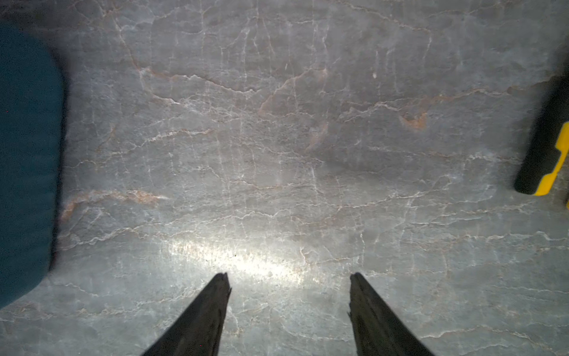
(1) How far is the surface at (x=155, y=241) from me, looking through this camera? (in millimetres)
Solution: Depth: 185 millimetres.
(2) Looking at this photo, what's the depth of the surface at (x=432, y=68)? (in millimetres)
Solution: It's about 154 millimetres away.
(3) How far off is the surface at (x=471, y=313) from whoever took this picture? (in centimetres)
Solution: Close to 17.1 centimetres.
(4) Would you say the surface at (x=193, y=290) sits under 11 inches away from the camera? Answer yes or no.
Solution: yes
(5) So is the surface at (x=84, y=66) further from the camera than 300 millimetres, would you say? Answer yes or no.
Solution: no
